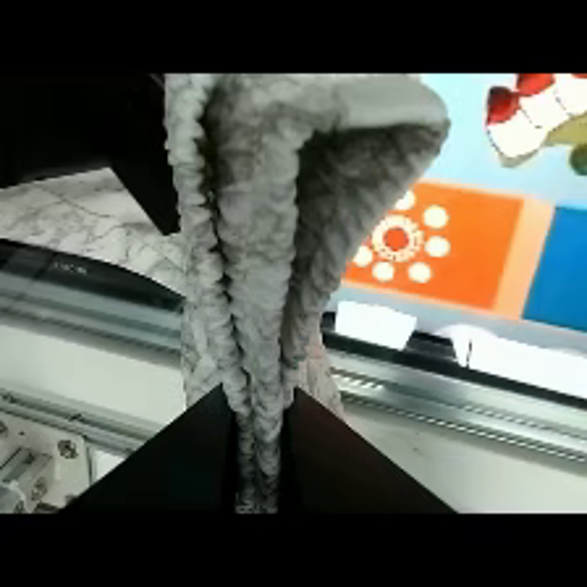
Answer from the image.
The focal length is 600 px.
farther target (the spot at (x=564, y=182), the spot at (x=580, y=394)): the spot at (x=580, y=394)
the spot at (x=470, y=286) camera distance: 365 millimeters
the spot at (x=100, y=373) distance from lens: 488 millimeters
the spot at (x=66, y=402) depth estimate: 517 millimeters
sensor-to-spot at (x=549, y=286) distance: 352 millimeters
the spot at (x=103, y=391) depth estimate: 497 millimeters
